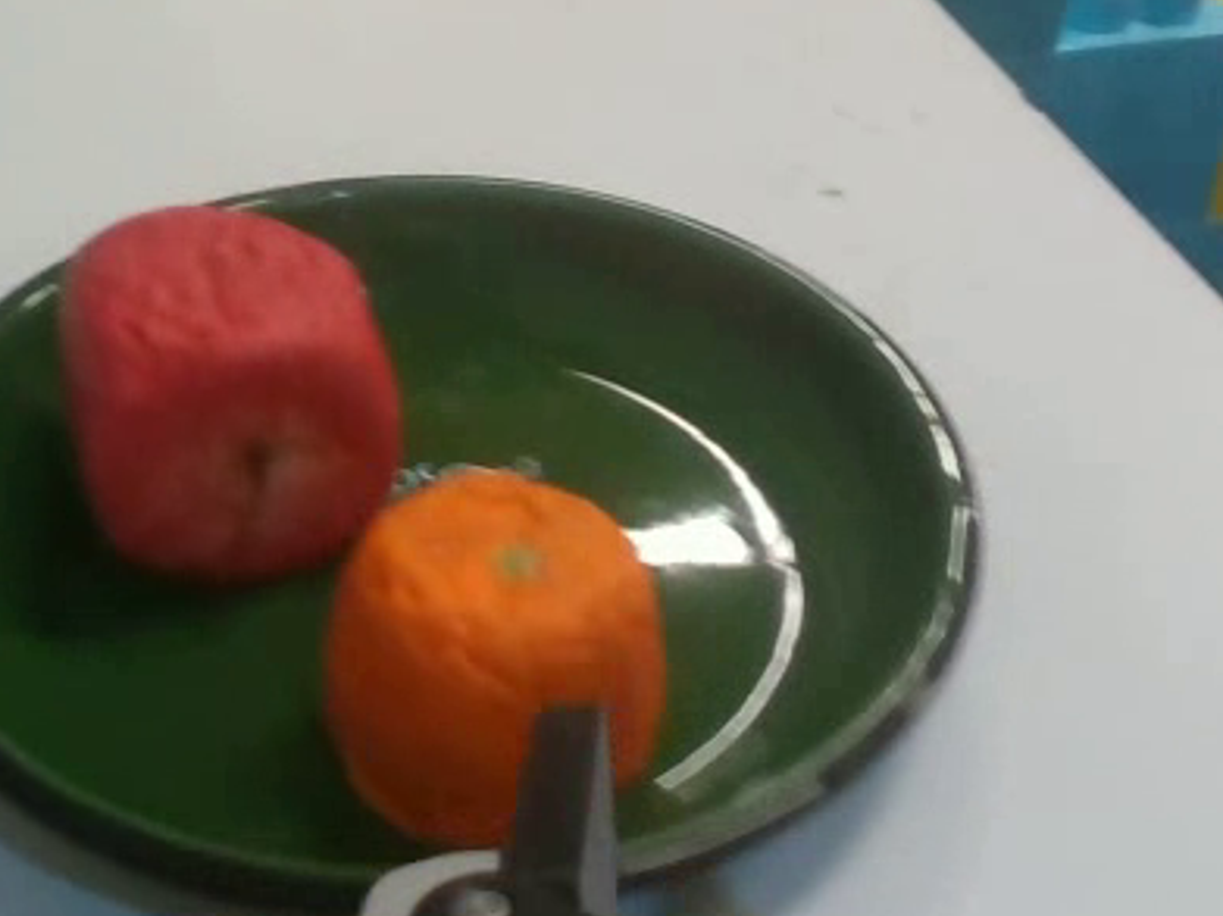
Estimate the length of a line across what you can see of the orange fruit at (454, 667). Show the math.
Real size ≈ 6.5 cm
Opposite edges: (329, 724), (649, 580)
Apparent size = √((649 − 329)² + (724 − 580)²) = 351 px
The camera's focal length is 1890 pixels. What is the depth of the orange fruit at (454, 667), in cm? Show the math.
Depth = focal length × real size / apparent size = 1890 × 6.5 / 351 = 35.0 cm
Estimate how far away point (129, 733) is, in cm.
37.1
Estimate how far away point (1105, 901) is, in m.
0.362
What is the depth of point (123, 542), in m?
0.387
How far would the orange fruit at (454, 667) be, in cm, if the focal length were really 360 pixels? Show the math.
Depth = focal length × real size / apparent size = 360 × 6.5 / 351 = 6.7 cm
